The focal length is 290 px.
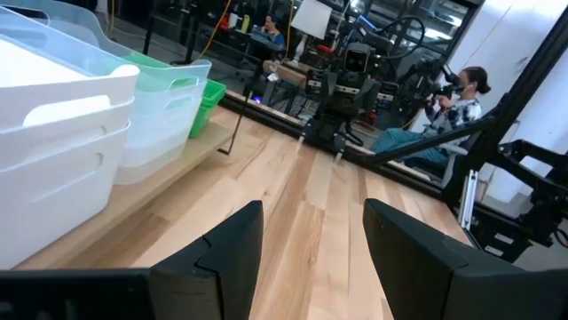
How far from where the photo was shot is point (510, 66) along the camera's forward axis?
3619 mm

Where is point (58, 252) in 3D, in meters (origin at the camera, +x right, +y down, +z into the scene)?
(-0.168, 0.065, 0.209)

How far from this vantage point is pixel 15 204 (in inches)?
6.42

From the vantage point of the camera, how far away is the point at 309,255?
1.235ft

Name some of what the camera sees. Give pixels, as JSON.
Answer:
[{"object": "person", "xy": [461, 98]}]

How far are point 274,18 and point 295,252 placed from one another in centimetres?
486.6

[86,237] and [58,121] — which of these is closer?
[58,121]

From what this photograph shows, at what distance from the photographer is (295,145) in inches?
28.70

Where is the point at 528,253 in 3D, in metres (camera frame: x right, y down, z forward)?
(0.659, 0.247, 0.776)

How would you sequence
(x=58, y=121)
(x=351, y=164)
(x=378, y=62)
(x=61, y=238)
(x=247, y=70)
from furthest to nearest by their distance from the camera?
(x=247, y=70) → (x=351, y=164) → (x=378, y=62) → (x=61, y=238) → (x=58, y=121)

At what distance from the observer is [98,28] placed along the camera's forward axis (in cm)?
37.1

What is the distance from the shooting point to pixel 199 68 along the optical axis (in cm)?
32.2

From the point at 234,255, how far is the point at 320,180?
531 mm

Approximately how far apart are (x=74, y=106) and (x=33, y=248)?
107 mm

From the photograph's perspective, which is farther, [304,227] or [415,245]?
[304,227]

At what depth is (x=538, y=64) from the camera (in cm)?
61.8

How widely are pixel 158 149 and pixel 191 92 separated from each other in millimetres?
75

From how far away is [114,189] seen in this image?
0.281 metres
